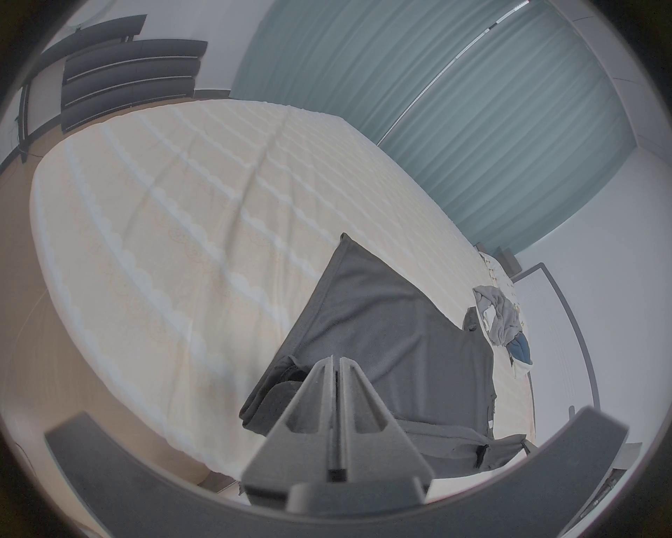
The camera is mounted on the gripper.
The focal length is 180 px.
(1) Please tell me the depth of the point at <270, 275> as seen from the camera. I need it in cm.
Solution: 19.9 cm.
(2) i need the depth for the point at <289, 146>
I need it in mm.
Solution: 390 mm.
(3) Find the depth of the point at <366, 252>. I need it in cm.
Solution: 31.6 cm.
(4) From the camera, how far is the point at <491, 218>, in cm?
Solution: 130.7 cm.
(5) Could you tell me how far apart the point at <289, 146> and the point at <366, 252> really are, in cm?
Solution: 33.0 cm.
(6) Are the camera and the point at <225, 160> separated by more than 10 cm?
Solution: Yes.
